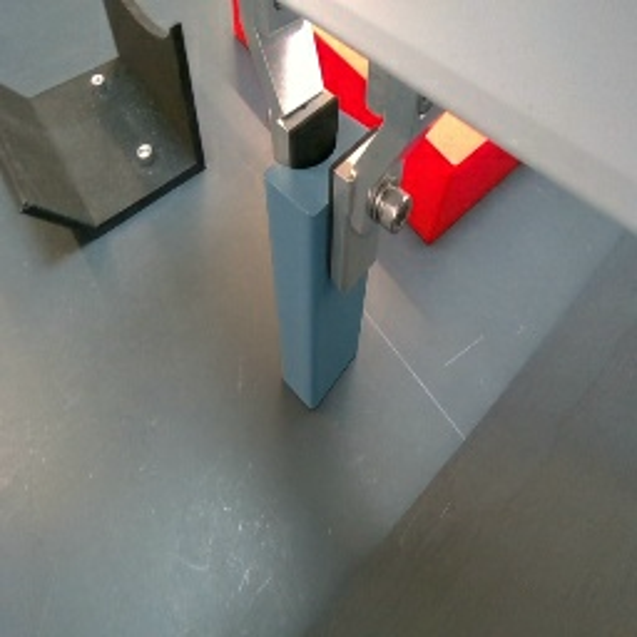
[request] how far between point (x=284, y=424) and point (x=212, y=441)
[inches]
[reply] 1.4
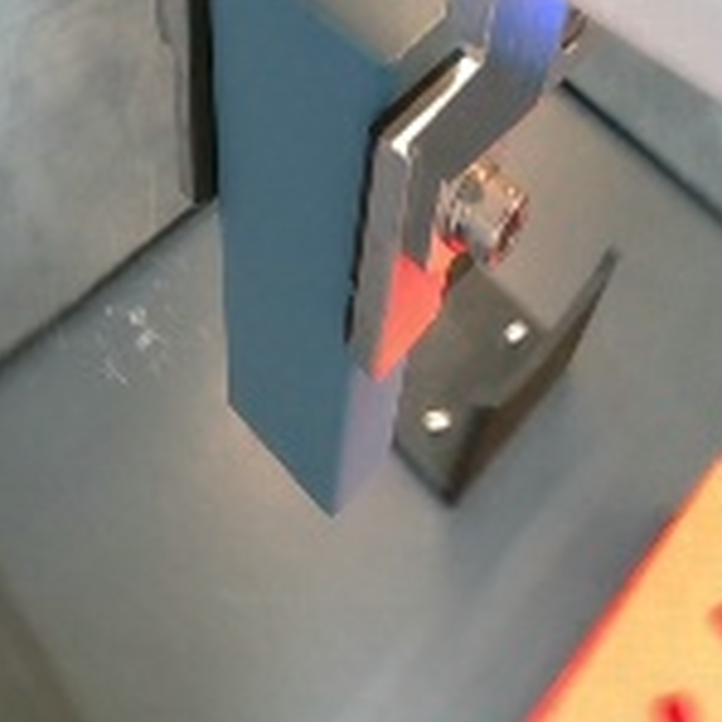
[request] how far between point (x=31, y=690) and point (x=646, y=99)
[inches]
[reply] 20.6
